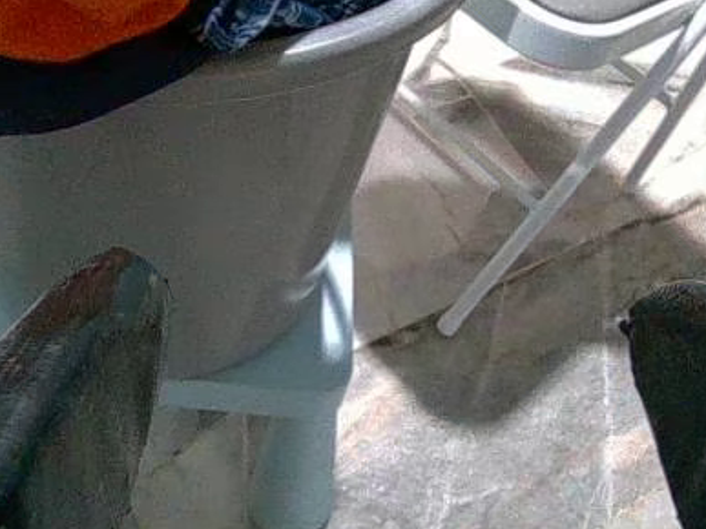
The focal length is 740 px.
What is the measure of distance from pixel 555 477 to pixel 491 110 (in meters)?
0.573

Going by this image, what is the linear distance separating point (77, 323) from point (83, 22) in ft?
0.533

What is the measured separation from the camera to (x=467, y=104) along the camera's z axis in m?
1.155

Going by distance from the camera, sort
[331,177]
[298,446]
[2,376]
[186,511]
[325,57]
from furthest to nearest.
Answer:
[186,511], [298,446], [331,177], [325,57], [2,376]

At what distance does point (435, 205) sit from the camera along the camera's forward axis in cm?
103.5

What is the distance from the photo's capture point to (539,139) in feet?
3.750

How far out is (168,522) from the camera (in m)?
0.743

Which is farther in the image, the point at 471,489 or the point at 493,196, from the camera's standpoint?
the point at 493,196

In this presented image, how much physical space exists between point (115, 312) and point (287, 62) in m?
0.192

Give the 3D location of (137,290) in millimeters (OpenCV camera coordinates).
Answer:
(-25, 3, 87)

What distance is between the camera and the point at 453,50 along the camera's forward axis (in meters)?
1.219

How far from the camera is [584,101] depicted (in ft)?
3.977

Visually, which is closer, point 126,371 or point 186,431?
point 126,371

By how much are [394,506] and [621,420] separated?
0.310 m

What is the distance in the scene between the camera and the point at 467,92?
117.1 centimetres

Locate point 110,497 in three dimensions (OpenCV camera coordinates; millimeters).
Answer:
(-27, 26, 81)

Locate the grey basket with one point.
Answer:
(216, 192)

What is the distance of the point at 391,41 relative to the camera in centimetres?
28.7
